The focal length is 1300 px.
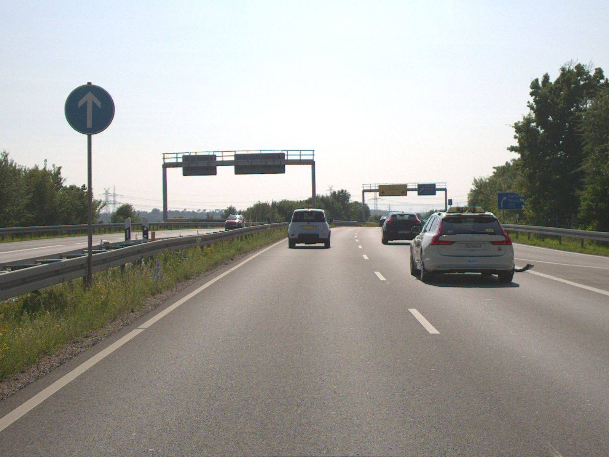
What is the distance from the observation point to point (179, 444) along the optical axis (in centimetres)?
838

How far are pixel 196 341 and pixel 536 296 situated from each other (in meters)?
9.39

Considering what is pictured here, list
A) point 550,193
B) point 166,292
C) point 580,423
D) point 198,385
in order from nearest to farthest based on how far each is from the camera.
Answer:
point 580,423, point 198,385, point 166,292, point 550,193

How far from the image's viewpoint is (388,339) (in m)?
14.9

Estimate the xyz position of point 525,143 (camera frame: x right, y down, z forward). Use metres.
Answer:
(11.62, -4.48, 68.57)

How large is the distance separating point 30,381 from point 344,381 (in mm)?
2759

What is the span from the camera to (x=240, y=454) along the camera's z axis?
8.01m

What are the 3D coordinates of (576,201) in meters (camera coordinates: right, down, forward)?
(14.40, -1.43, 68.92)

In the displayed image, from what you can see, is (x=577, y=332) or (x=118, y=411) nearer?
(x=118, y=411)

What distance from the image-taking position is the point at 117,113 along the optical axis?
20.0 metres

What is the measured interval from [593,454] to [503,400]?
2.29 metres

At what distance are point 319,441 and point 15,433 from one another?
205 centimetres

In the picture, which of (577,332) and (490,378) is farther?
(577,332)

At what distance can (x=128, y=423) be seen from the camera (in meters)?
9.11

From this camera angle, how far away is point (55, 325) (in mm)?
14543

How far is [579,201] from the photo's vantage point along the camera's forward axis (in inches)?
2709

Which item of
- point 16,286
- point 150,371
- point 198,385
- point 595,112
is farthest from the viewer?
point 595,112

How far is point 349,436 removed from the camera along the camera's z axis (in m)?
8.61

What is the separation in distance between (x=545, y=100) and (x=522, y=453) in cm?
6298

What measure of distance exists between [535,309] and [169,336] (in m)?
6.57

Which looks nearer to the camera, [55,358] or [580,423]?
[580,423]

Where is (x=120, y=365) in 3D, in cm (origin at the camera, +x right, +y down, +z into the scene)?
(-173, 128, 1229)

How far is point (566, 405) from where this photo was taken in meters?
10.0
